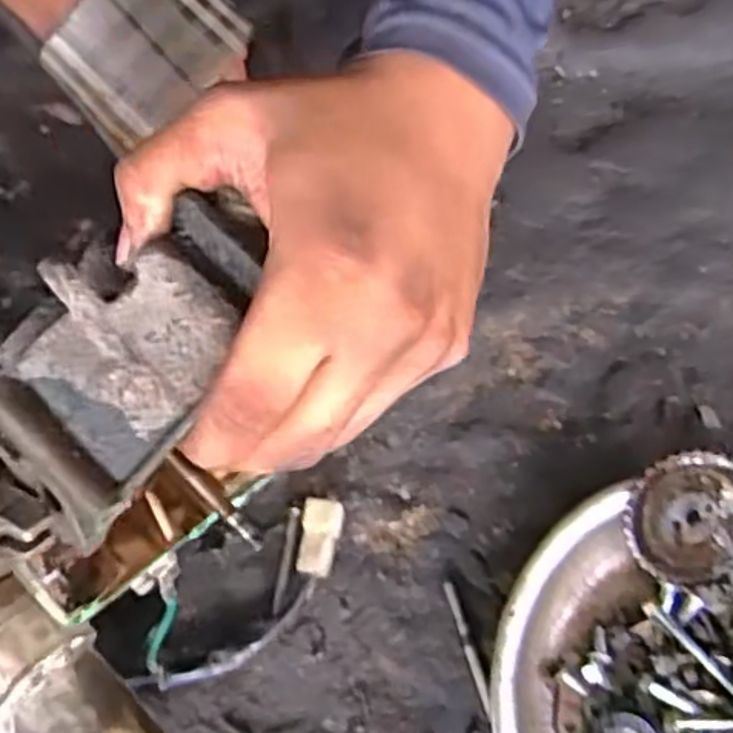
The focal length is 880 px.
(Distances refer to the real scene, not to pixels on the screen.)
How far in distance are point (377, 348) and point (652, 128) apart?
37.3 cm

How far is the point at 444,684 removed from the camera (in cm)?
40.9

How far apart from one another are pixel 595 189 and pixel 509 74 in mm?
262

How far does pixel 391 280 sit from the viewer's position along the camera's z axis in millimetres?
232

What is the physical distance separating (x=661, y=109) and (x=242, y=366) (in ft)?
1.356

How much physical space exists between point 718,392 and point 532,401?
0.332 ft

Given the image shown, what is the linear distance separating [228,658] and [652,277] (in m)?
0.305

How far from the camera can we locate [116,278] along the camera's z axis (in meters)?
0.265

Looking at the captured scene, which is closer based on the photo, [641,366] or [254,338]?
[254,338]

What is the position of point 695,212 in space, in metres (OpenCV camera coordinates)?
(0.189, -0.088, 0.502)

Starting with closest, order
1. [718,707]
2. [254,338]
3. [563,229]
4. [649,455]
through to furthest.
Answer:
[254,338] < [718,707] < [649,455] < [563,229]

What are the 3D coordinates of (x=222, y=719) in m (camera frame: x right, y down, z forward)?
(-0.065, 0.159, 0.399)

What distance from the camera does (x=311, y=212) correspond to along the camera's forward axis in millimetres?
231

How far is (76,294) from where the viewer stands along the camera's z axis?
9.90 inches

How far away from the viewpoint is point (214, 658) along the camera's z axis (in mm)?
398

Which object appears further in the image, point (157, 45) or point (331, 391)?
point (157, 45)

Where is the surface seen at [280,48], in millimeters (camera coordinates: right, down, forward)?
(-54, -200, 547)

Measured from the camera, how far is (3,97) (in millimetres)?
521

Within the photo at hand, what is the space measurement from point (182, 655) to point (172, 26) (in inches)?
12.74

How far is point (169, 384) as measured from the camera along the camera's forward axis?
245 millimetres

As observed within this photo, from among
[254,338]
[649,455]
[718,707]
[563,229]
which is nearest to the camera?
[254,338]

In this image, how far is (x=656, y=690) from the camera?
40.0 centimetres

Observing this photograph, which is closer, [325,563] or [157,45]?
[325,563]
